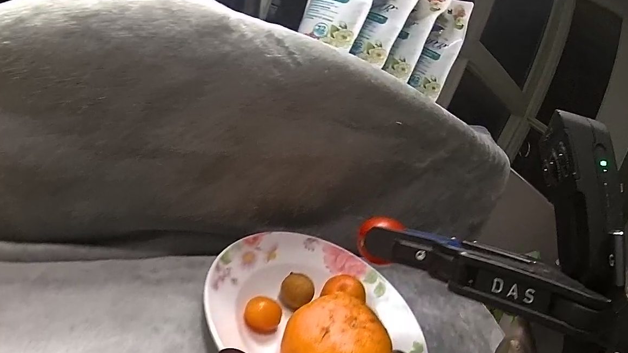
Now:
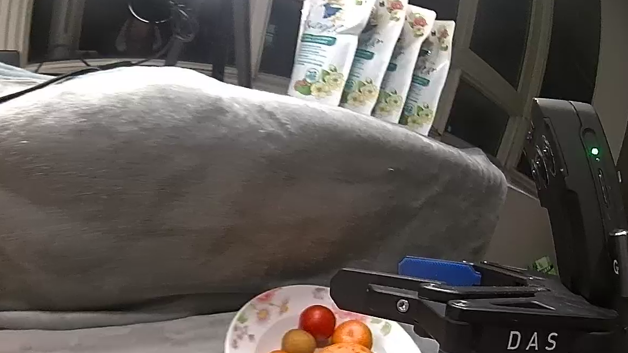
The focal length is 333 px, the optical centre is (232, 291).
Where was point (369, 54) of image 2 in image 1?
[382, 18]
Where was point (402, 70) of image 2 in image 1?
[414, 40]
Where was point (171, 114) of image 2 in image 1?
[171, 25]
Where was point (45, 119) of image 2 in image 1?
[32, 20]
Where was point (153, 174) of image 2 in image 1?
[143, 85]
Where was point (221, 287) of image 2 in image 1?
[204, 225]
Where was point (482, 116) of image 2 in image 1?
[483, 108]
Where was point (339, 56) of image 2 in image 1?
[351, 14]
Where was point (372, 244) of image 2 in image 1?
[370, 201]
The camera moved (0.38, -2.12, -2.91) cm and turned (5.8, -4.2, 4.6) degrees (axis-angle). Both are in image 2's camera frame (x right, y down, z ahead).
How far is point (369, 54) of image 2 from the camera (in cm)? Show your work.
Match in image 1: (382, 18)
Lens distortion: too large to triangulate
Depth by eye ≈ 35.7 cm
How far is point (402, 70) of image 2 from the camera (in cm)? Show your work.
Match in image 1: (414, 40)
Lens distortion: too large to triangulate
Depth by eye ≈ 37.2 cm
